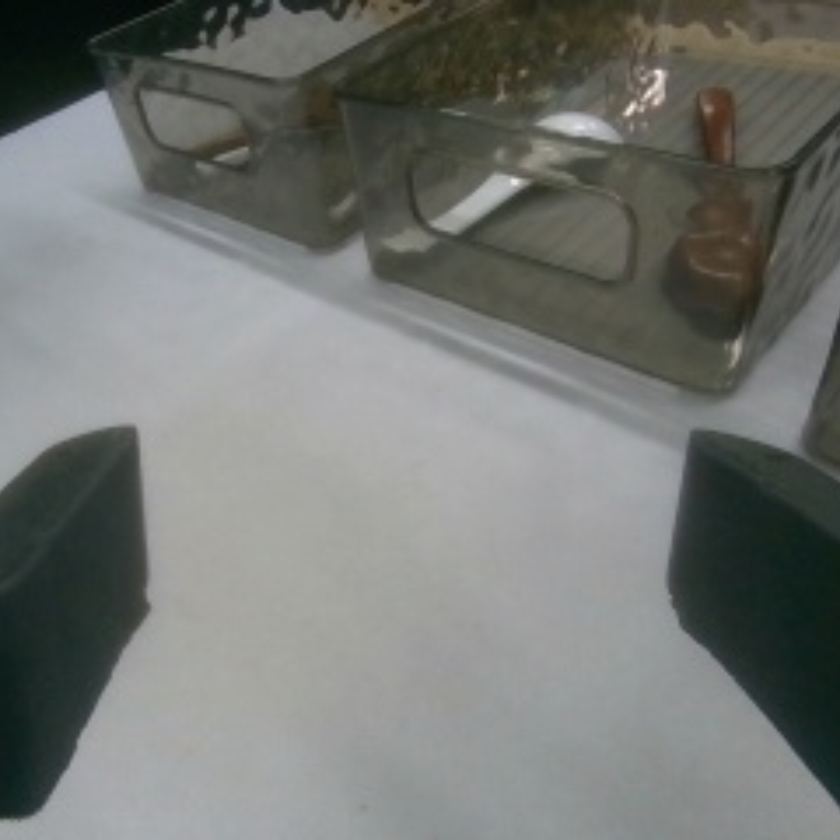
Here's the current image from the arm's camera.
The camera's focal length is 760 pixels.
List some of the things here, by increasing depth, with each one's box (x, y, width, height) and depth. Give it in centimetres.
brown wooden spoon: [665, 88, 98, 252]; 20.5 cm
clear gray plastic bin: [88, 0, 370, 248]; 31.7 cm
white plastic spoon: [385, 112, 238, 140]; 32.9 cm

